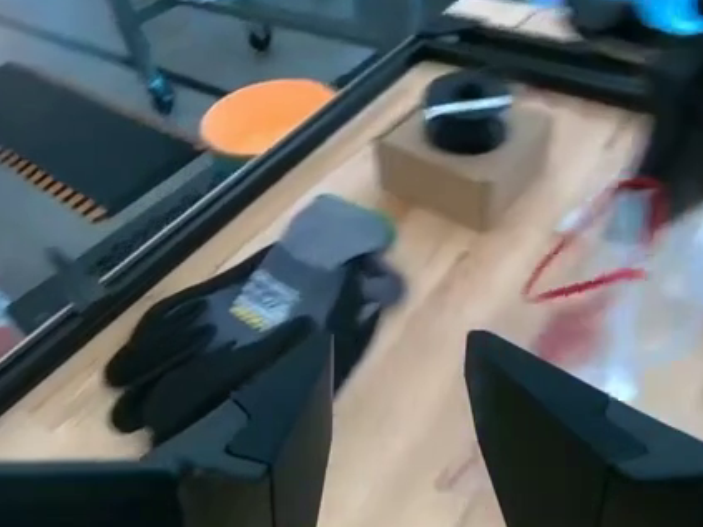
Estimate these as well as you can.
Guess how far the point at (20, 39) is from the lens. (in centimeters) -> About 288.5 centimeters
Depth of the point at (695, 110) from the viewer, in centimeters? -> About 23.0 centimeters
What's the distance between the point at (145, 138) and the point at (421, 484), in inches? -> About 80.9 inches
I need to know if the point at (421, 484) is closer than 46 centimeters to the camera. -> Yes
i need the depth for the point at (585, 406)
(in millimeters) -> About 71 millimeters
